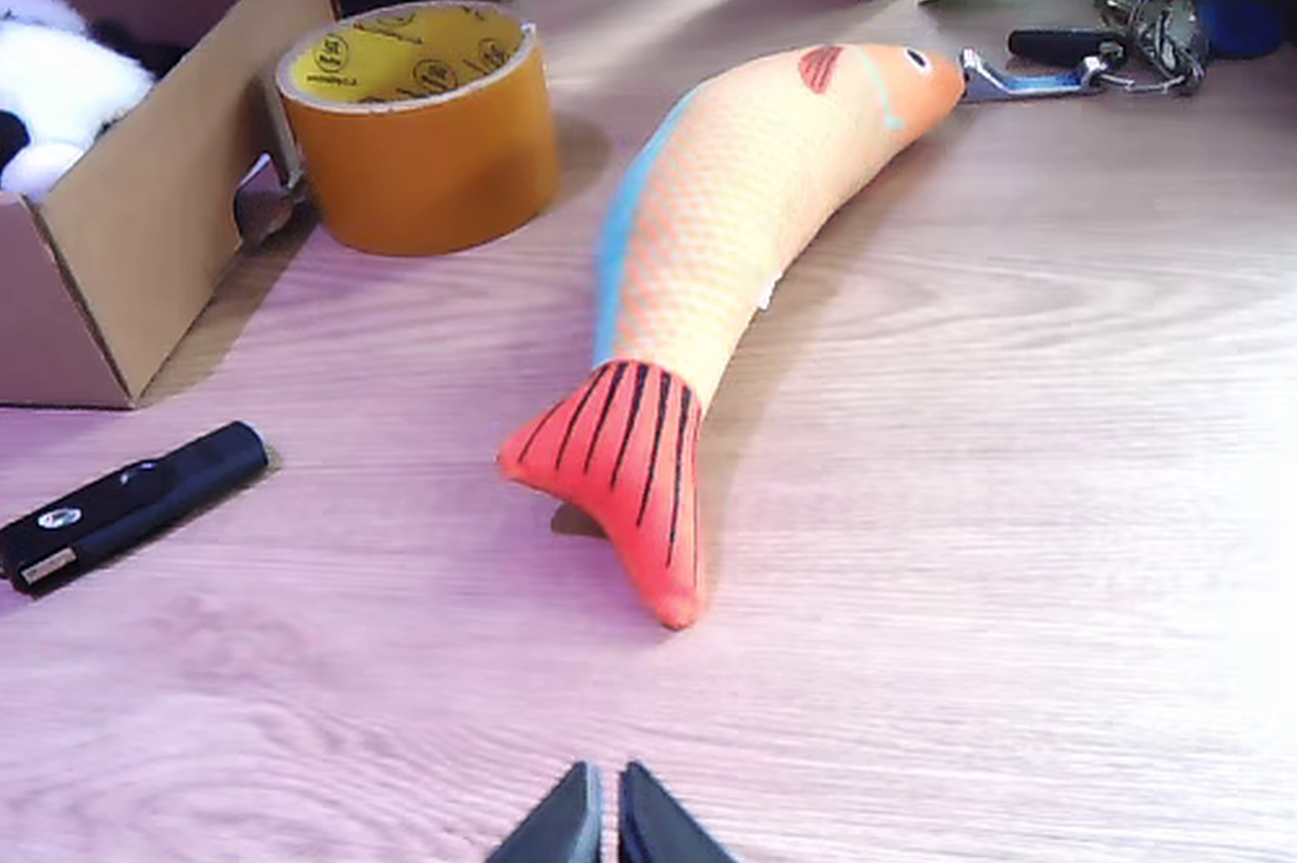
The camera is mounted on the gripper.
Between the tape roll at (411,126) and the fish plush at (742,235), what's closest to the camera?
the fish plush

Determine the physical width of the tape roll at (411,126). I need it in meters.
roughly 0.081 meters

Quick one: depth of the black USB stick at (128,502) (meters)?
roughly 0.302 meters

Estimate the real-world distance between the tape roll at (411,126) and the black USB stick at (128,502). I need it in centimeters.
roughly 14.5 centimeters

